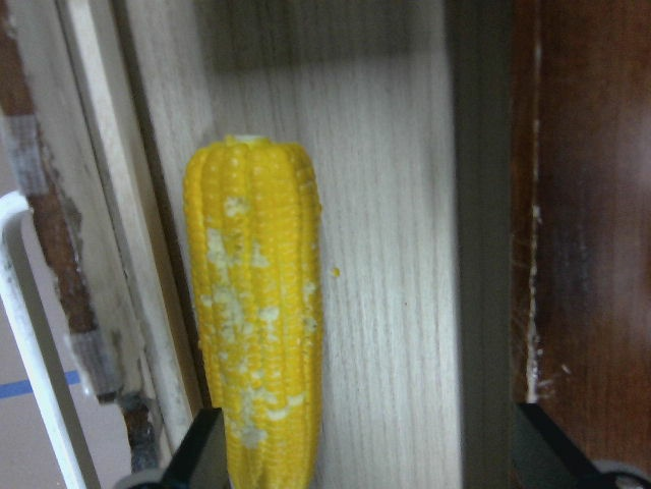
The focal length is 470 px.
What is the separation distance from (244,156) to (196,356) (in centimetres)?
10.4

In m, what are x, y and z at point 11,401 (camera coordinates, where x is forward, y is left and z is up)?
(0.318, 0.214, -0.105)

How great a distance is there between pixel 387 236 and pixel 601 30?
0.12 m

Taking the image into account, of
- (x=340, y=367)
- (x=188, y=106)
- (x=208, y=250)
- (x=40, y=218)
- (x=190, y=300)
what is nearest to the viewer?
(x=40, y=218)

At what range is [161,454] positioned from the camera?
174 millimetres

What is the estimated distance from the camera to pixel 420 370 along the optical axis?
0.25m

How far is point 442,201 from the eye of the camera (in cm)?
22.6

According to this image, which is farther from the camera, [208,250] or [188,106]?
[188,106]

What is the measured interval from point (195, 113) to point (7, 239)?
0.09 m

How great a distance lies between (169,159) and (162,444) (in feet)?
0.39

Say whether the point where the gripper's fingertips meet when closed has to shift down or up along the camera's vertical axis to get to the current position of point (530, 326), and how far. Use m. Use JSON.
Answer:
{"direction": "up", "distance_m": 0.032}

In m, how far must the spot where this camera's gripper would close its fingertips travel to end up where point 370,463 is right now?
0.12

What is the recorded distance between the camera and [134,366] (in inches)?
6.15

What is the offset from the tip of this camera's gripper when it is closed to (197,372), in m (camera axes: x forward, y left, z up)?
(0.046, 0.069, 0.003)

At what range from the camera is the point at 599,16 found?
0.13 m

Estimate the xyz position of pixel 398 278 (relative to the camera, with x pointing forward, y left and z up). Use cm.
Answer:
(23.5, -3.5, -1.6)

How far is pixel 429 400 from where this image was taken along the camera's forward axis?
255 millimetres

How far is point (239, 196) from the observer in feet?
0.48

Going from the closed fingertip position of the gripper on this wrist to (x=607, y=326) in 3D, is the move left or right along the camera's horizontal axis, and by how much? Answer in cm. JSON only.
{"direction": "right", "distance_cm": 7.9}

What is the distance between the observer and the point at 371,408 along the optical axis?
9.99 inches

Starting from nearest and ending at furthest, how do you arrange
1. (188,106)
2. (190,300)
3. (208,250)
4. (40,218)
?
(40,218)
(208,250)
(188,106)
(190,300)

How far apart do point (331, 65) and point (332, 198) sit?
0.192 feet

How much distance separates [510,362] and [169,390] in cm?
12.6

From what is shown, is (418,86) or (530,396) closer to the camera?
(530,396)

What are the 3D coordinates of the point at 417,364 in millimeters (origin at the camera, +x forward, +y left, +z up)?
(248, -47, -62)

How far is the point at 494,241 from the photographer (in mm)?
229

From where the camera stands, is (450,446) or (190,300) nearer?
(190,300)
